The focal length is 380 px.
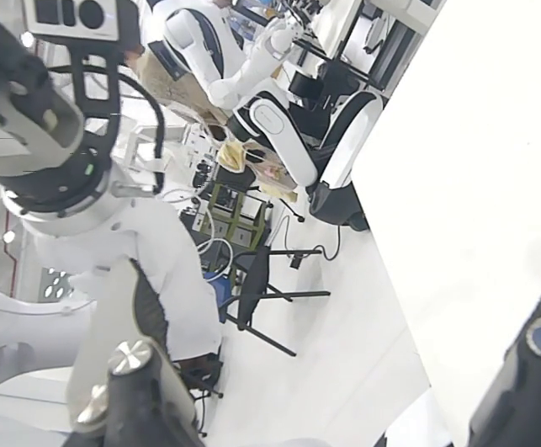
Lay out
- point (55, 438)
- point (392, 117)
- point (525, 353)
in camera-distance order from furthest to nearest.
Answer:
point (392, 117) → point (55, 438) → point (525, 353)

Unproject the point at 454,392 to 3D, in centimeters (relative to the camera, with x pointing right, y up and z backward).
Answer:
(13.9, -12.9, -25.4)

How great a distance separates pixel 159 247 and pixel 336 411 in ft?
5.510

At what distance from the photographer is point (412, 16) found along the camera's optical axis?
1553 millimetres

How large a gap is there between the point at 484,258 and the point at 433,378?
107 mm

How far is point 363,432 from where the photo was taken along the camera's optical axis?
149.0 centimetres

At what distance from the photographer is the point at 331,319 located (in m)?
2.115

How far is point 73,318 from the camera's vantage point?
619mm

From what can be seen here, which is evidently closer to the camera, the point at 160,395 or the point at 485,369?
the point at 160,395

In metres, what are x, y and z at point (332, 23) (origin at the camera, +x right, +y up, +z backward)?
(0.274, 0.839, -1.571)

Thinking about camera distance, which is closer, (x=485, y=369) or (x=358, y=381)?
(x=485, y=369)

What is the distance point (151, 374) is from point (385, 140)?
529 millimetres

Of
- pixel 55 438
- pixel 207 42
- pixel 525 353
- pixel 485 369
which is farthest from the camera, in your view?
pixel 207 42

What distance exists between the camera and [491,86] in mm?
334

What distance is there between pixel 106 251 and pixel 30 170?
96 mm

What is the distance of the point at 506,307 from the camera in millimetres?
235

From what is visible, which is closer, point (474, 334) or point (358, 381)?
point (474, 334)

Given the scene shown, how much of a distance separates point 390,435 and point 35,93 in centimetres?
75.3

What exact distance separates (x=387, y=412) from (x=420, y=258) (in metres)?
1.254

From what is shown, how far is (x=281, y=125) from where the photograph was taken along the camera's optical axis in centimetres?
170.3

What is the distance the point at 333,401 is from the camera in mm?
1811

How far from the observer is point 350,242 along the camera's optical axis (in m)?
2.137

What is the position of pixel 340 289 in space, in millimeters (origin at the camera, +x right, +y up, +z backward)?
(413, -377, -2101)
